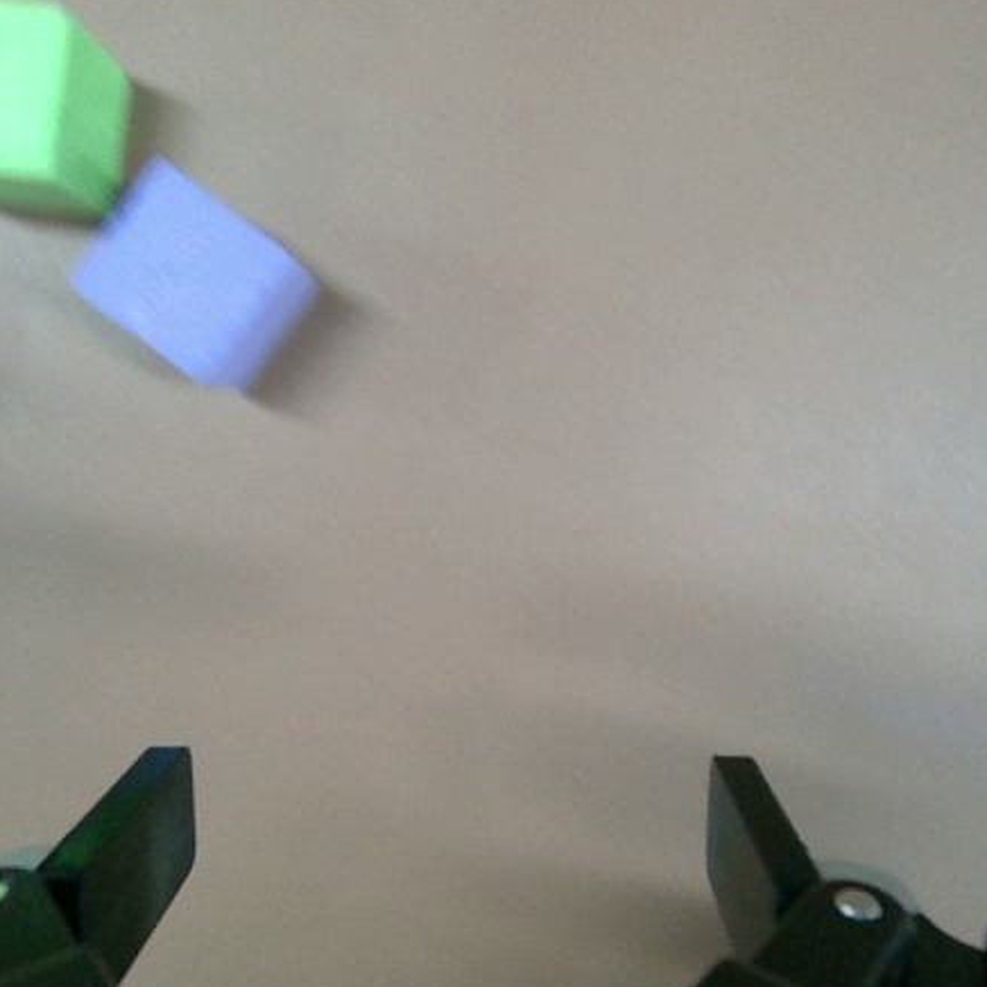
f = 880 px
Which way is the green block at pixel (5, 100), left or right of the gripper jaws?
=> left
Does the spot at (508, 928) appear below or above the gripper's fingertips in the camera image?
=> below
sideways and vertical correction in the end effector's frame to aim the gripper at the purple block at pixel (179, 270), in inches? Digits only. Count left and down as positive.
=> (4.3, -4.7)
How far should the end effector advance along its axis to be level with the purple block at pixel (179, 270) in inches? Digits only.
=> 6.5
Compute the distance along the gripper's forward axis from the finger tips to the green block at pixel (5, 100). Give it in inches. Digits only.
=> 6.5
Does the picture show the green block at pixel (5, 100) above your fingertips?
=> yes
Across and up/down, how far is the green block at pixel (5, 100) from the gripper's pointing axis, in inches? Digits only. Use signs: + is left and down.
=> (6.7, -7.1)
